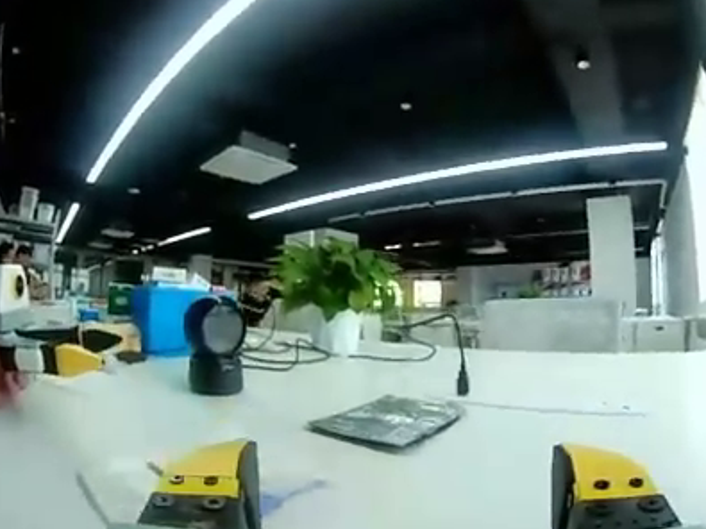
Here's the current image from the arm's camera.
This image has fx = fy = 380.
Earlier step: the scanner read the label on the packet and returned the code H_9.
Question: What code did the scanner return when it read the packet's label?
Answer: The scanner returned the code H_9.

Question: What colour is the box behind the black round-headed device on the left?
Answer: Blue

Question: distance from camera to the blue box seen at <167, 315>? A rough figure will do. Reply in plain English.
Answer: 29 in, roughly.

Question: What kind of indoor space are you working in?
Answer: Office

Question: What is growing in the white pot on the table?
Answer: Plant

